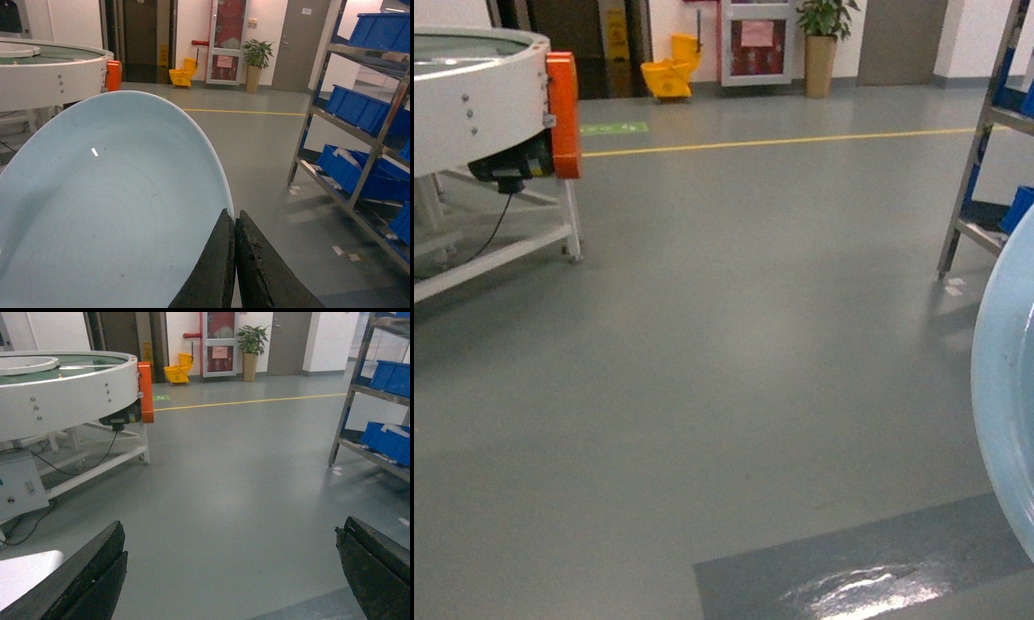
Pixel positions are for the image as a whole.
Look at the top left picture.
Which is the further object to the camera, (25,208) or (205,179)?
(25,208)

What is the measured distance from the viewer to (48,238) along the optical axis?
0.512 ft

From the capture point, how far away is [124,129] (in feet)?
0.529

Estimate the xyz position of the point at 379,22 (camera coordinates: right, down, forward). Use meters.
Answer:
(0.922, -0.738, 1.381)

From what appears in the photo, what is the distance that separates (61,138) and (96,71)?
1.847m

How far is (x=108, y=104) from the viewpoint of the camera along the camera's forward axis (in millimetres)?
160

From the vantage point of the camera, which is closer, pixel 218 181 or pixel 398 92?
pixel 218 181

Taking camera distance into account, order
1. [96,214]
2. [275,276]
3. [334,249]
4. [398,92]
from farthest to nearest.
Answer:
[334,249], [398,92], [96,214], [275,276]

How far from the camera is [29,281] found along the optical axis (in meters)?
0.146

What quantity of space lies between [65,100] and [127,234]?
1.719 metres

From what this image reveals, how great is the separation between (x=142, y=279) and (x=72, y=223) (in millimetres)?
62

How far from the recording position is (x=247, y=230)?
3.31 inches

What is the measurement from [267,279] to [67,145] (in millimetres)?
156

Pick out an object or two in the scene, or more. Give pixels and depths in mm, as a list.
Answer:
- stainless-steel shelf rack (349,129): 1490 mm
- blue tray (109,219): 147 mm

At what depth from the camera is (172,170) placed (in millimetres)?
141

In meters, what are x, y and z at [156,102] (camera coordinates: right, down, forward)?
(-0.029, -0.032, 0.145)

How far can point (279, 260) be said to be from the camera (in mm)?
74

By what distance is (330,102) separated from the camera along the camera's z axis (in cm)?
175.1
